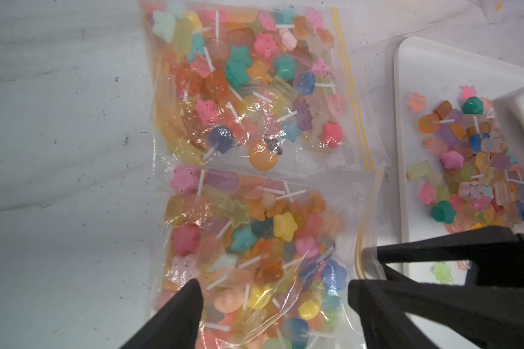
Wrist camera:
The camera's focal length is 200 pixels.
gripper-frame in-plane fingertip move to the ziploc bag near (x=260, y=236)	Left by 1.9 centimetres and down by 2.9 centimetres.
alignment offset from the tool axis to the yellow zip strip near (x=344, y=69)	Right by 6.9 centimetres and up by 8.7 centimetres.
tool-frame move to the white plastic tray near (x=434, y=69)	Right by 19.5 centimetres, up by 8.7 centimetres and forward by 22.7 centimetres.
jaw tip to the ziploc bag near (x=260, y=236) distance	7.5 centimetres.
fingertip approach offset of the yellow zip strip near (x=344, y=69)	19.3 centimetres.
